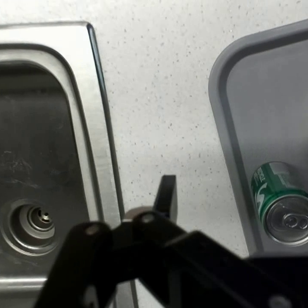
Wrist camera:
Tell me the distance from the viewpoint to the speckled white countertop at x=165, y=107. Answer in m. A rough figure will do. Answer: 0.38 metres.
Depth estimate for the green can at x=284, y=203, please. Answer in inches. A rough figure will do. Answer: Close to 11 inches.
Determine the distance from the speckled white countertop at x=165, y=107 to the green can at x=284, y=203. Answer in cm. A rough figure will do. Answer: About 18 centimetres, straight-line.
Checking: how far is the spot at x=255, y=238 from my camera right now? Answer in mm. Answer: Approximately 387 millimetres.
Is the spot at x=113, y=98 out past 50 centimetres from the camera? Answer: no
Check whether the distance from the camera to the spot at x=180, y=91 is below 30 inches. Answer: yes
